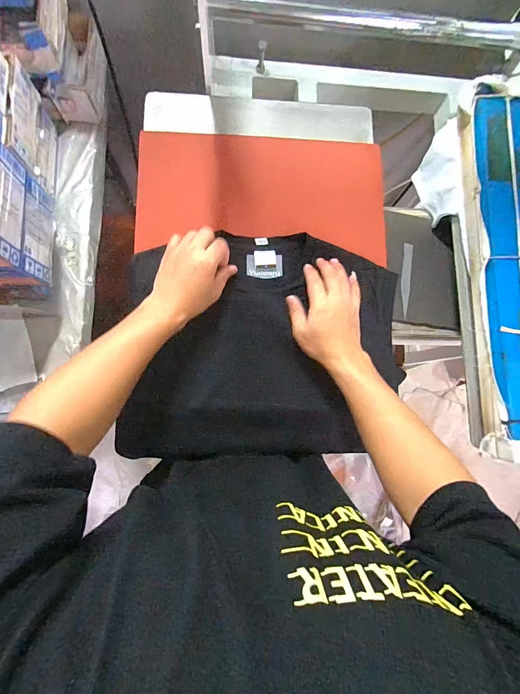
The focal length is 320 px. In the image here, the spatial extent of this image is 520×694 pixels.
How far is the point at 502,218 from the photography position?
1.656ft

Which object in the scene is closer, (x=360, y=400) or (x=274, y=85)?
(x=360, y=400)

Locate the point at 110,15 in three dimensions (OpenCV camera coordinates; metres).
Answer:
(-0.283, -0.627, 0.614)

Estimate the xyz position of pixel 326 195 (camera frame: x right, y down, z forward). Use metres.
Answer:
(0.109, -0.248, 0.533)

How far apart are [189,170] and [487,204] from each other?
0.47 m

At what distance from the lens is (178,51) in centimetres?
70.7

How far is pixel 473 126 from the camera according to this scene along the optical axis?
1.744ft

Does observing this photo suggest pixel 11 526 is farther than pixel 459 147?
No

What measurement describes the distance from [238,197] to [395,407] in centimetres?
40.1

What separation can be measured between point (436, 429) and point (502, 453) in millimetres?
928

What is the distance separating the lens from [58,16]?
21.60 inches

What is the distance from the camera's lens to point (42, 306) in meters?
0.60

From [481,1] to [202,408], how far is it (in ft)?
3.34

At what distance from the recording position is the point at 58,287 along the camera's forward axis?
1.979 feet

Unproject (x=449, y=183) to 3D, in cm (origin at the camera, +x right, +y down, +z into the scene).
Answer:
(34.3, -29.7, 58.8)

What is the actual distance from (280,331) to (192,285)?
162 millimetres

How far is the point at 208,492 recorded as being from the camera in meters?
0.47

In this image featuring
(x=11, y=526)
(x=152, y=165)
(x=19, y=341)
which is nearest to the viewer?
(x=11, y=526)

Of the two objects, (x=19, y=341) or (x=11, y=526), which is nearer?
(x=11, y=526)

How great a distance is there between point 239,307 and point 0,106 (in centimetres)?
44.9

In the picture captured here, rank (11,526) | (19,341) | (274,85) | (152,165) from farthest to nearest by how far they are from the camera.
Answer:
1. (274,85)
2. (19,341)
3. (152,165)
4. (11,526)

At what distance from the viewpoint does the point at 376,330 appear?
1.701 feet

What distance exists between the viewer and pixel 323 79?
70.0 cm
